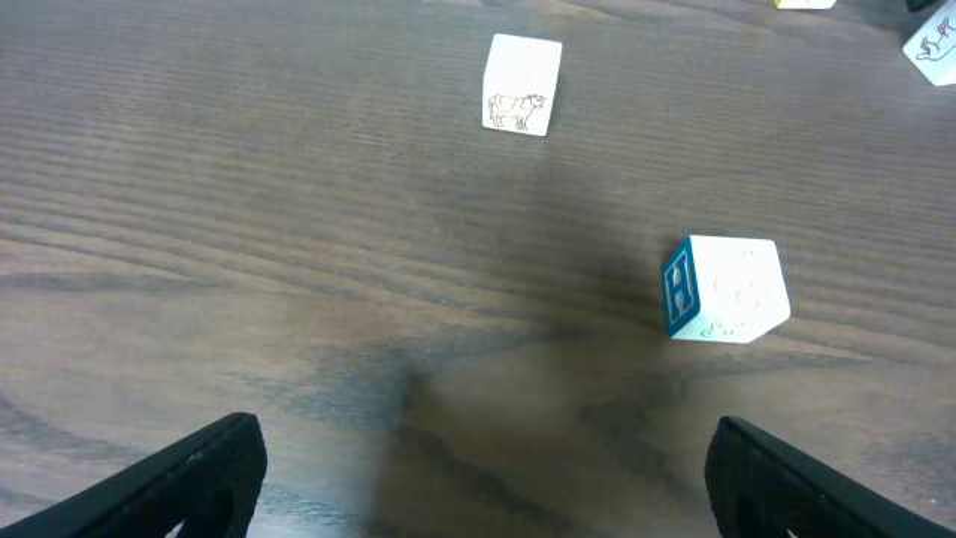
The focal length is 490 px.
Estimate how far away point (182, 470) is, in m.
0.071
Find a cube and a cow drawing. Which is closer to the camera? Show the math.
Cube: pixel (722, 275), depth ≈ 16.5 cm
Cow drawing: pixel (505, 106), depth ≈ 21.4 cm
Compare the depths: 16.5 < 21.4
Answer: cube
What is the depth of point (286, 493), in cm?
16.4
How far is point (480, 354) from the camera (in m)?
0.185
